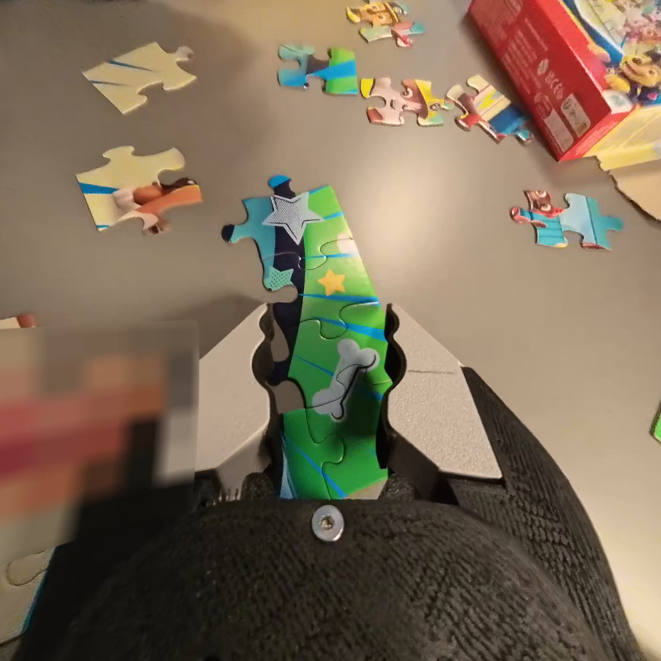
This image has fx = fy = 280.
[request] I want the one farther from the camera, the spot at (567, 396) or the spot at (286, 584). Answer in a sentence.
[reply] The spot at (567, 396) is more distant.
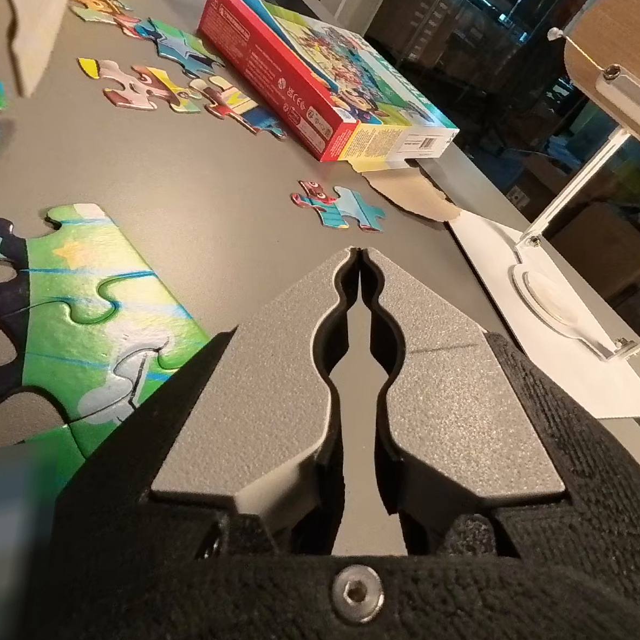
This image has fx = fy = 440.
[request] I want the one farther from the camera, the spot at (430, 488) or the spot at (222, 85). Answer in a sentence.
[reply] The spot at (222, 85) is more distant.
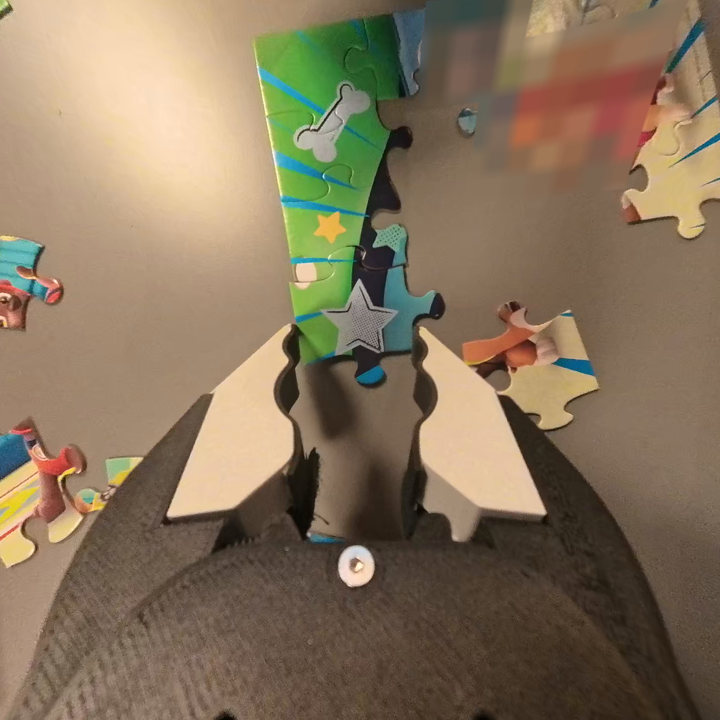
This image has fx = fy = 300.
[request] I want the one farther from the camera, the spot at (150, 399) or the spot at (201, 403). Answer in a sentence.
[reply] The spot at (150, 399) is more distant.
